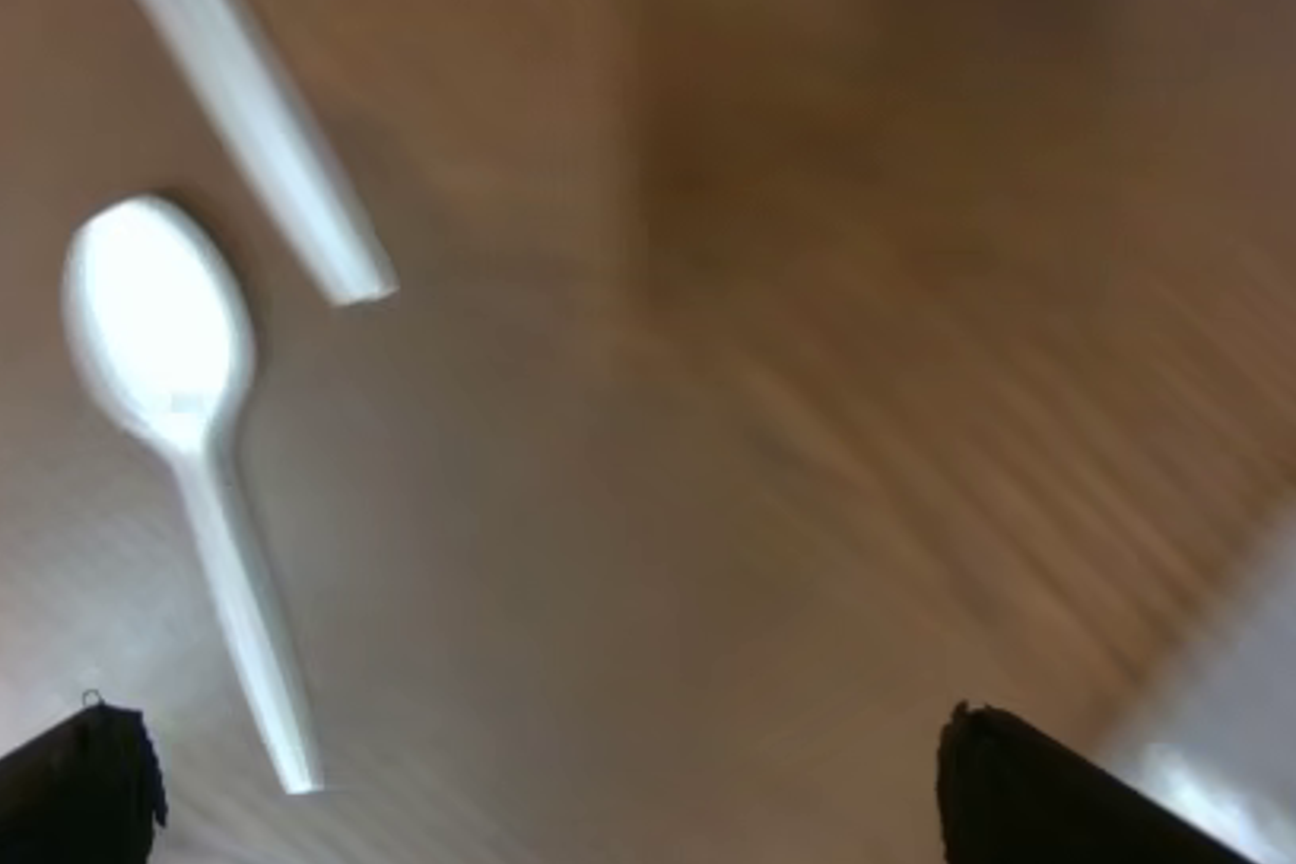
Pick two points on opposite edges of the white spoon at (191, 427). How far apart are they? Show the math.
Actual size: about 17.2 cm
Opposite edges: (117, 203), (311, 788)
Size in the image = sqrt((311 - 117)^2 + (788 - 203)^2) = 616 px
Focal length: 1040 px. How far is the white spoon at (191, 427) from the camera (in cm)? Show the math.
Depth = focal length * actual size / size in the image = 1040 * 17.2 / 616 = 29.0 cm
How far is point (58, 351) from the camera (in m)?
0.28
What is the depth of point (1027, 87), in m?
0.29
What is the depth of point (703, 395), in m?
0.29
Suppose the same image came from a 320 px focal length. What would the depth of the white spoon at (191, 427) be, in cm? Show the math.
Depth = focal length * actual size / size in the image = 320 * 17.2 / 616 = 8.9 cm
